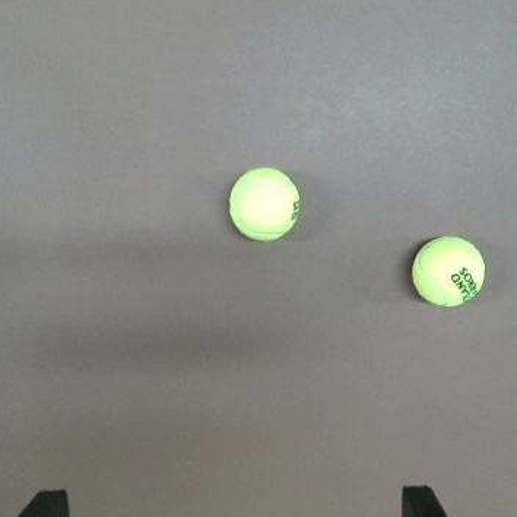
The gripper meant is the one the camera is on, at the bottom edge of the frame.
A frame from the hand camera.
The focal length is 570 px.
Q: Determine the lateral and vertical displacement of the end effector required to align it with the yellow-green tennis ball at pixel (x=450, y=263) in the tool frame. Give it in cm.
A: Go 17.7 cm to the right and 4.4 cm up.
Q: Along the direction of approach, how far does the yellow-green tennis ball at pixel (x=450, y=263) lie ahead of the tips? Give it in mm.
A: About 363 mm along the axis.
